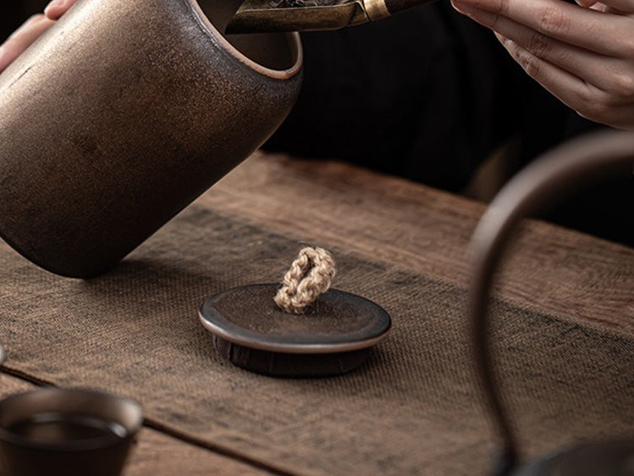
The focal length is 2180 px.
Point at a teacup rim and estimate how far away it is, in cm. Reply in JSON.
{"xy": [63, 445], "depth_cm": 80.6}
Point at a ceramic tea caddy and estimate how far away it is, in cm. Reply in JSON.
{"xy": [126, 108], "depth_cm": 97.9}
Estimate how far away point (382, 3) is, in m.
1.00
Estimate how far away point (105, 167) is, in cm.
99.1
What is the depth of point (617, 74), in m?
1.04
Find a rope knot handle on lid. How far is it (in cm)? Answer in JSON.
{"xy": [305, 279], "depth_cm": 95.5}
